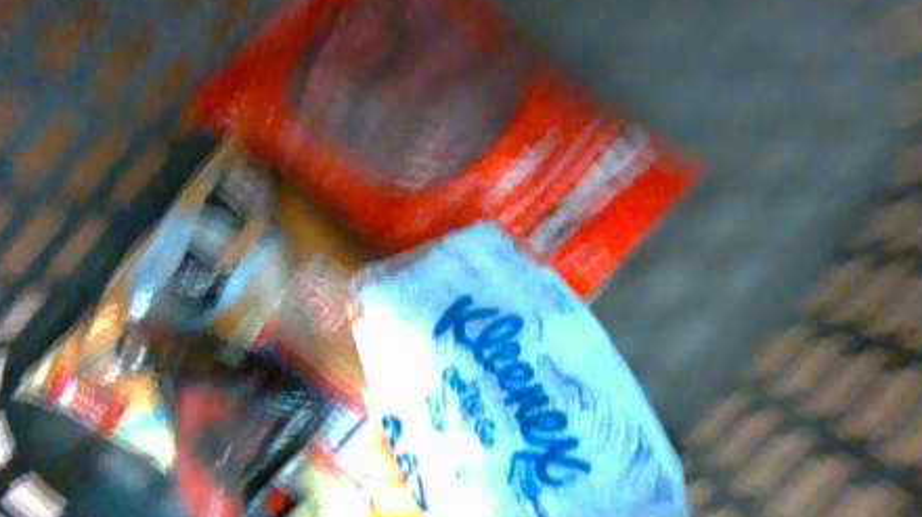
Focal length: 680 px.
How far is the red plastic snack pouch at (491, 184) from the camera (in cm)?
25.4
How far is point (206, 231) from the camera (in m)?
0.245
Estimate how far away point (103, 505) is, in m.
0.277
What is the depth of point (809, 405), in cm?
24.0
